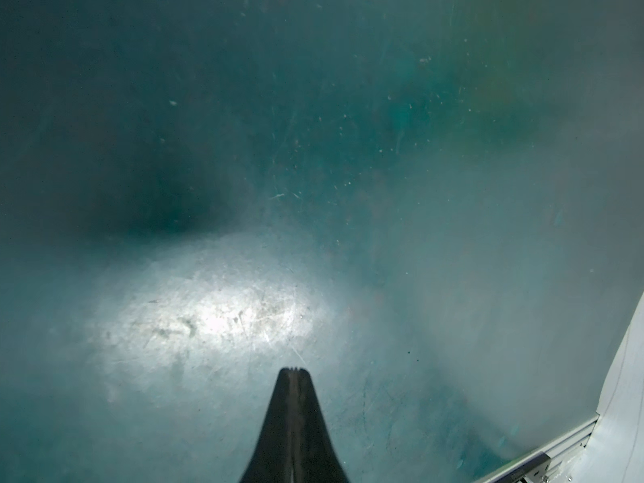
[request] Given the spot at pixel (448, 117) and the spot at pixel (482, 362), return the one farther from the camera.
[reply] Probably the spot at pixel (482, 362).
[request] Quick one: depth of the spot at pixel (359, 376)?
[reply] It's roughly 20.6cm from the lens.
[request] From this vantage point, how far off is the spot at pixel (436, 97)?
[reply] Approximately 17.1cm.
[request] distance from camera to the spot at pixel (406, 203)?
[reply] The camera is 18.3cm from the spot at pixel (406, 203).
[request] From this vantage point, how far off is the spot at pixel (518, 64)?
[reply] About 20.0cm.
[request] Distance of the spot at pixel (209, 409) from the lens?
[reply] About 14.9cm from the camera.
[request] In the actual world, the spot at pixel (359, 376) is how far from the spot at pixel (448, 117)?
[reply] My estimate is 17.8cm.
